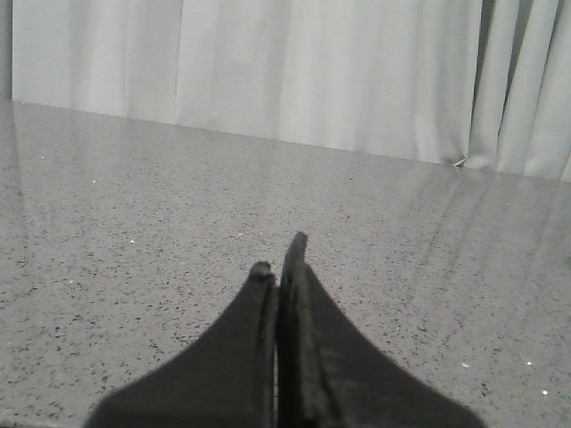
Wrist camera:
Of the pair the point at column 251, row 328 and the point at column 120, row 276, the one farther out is the point at column 120, row 276.
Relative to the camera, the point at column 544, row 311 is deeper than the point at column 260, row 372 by 27.0 centimetres.
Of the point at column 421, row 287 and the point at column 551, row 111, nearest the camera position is the point at column 421, row 287.
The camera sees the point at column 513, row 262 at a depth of 41.9 centimetres.
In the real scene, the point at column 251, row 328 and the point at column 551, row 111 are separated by 83.9 centimetres, point to point.
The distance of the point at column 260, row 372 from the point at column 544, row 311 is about 34.3 centimetres.
